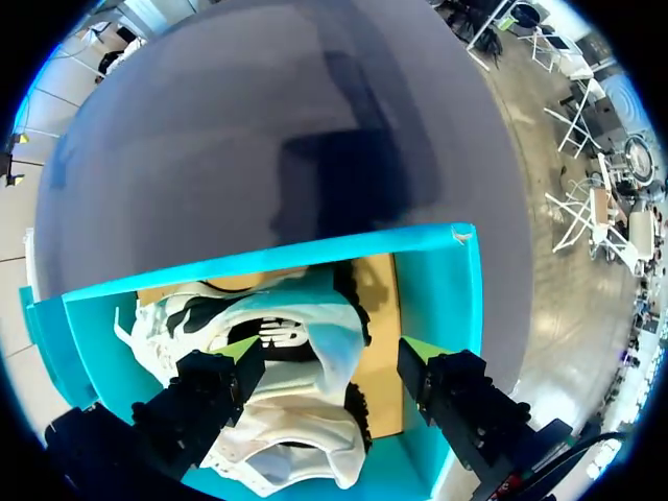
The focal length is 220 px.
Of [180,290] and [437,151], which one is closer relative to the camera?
[180,290]

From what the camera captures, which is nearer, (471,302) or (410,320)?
(471,302)

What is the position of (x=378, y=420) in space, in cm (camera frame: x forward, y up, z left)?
(23.8, -22.7, -6.3)

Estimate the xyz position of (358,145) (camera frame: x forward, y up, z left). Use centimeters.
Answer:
(22.2, 12.2, -2.9)

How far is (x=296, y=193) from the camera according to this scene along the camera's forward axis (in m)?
0.226

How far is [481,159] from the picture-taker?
0.222m

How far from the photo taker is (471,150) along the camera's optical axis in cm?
22.2

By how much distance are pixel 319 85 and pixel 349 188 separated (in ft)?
0.481

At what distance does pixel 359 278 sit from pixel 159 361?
0.752 ft

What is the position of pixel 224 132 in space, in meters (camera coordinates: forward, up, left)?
(0.220, 0.153, 0.134)

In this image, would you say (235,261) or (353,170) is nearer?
(235,261)

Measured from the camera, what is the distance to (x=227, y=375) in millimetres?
66

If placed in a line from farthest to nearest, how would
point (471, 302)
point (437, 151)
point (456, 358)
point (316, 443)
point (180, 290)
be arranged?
point (437, 151) > point (180, 290) > point (316, 443) > point (471, 302) > point (456, 358)

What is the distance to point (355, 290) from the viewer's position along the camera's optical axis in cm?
22.6

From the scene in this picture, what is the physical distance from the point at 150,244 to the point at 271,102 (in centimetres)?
24.7

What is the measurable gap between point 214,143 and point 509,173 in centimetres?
40.1

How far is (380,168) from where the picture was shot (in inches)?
8.82

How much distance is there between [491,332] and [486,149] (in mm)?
254

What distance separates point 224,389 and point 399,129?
27.7 centimetres

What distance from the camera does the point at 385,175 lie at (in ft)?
0.737

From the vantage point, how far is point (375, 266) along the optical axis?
22.5 centimetres

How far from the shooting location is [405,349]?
0.093 m

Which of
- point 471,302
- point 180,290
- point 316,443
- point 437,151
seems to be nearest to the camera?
point 471,302
